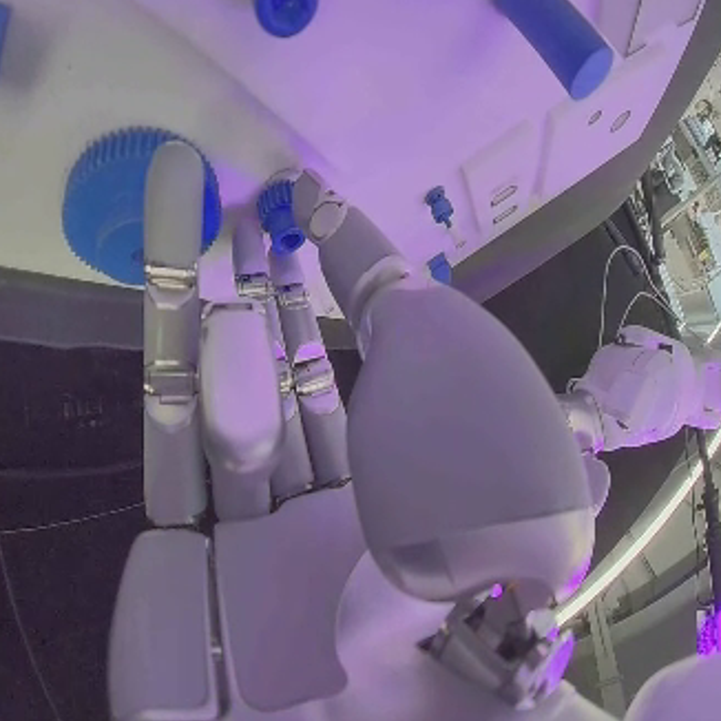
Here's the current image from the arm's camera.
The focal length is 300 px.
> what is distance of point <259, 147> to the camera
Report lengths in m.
0.098 m
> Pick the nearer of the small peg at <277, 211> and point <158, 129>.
Point <158, 129>
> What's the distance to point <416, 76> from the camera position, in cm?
8.2 cm
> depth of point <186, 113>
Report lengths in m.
0.072 m
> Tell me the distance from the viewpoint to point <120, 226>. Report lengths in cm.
7.2 cm
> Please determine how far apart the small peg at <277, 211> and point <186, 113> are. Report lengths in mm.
49 mm
